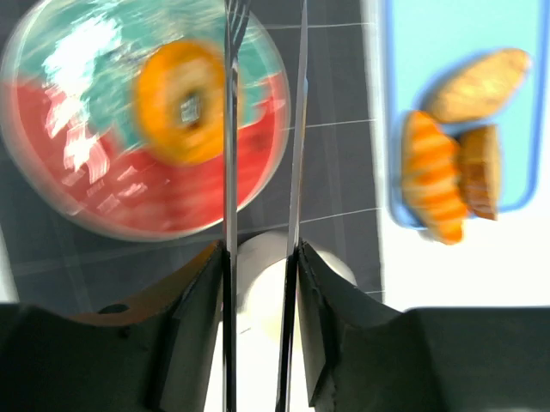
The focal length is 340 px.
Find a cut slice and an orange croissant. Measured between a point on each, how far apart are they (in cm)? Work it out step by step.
Cut slice: at (479, 152), depth ≈ 32.7 cm
Orange croissant: at (430, 152), depth ≈ 34.1 cm
Difference across the image ≈ 4.2 cm
Depth difference = 34.1 - 32.7 = 1.4 cm
Distance = √(difference across the image² + depth difference²) = √(4.2² + 1.4²) = 4.4 cm
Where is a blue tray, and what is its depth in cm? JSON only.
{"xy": [434, 36], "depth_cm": 36.6}
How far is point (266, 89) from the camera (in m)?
0.30
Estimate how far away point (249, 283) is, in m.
0.24
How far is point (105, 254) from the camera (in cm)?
30.2
